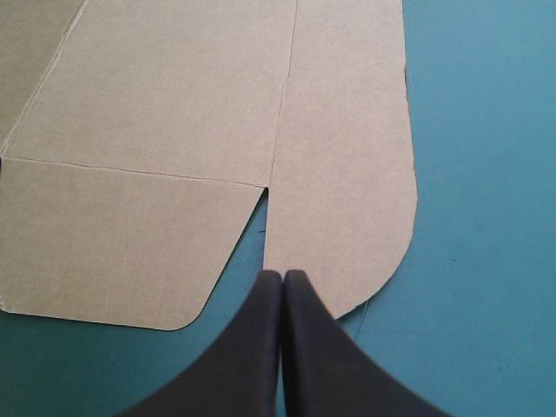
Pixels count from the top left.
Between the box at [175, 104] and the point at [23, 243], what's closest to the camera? The point at [23, 243].
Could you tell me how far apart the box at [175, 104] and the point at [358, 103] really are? Around 13.5 centimeters.
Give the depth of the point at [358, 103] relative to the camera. The depth is 31.9 centimeters.
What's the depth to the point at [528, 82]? That's 33.3 centimeters.
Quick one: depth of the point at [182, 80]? Its depth is about 32.5 centimeters.
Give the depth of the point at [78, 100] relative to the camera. I'd estimate 31.3 centimeters.
